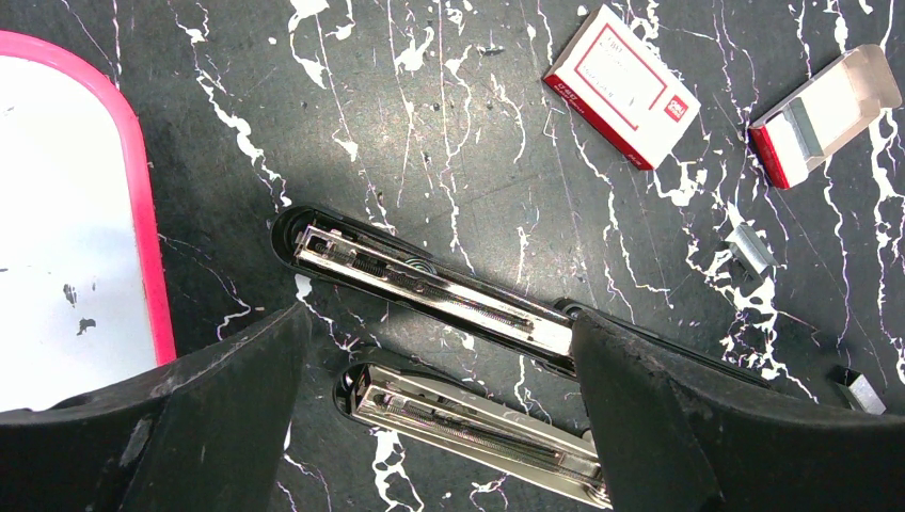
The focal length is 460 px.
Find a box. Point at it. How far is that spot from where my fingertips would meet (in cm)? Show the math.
Where the fingertips would meet: at (436, 315), depth: about 14.9 cm
Box: at (607, 75), depth: about 20.6 cm
Ahead = object depth - fingertip depth = 20.6 - 14.9 = 5.7 cm
Right of the fingertips: about 7.6 cm
Down from the fingertips: about -10.1 cm
Total distance = sqrt(ahead^2 + right^2 + down^2) = sqrt(5.7^2 + 7.6^2 + (-10.1)^2) = 13.9 cm
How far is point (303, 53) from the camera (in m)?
0.187
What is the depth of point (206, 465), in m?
0.087
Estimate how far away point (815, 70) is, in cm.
24.3
